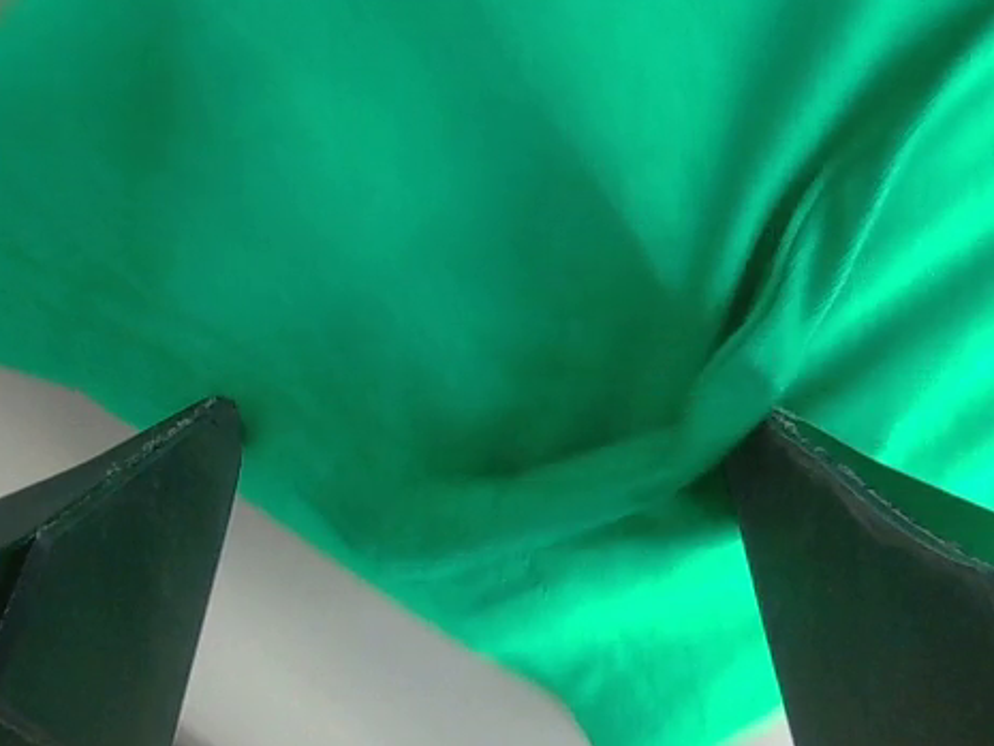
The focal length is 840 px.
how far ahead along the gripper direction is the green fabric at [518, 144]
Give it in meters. Roughly 0.020 meters
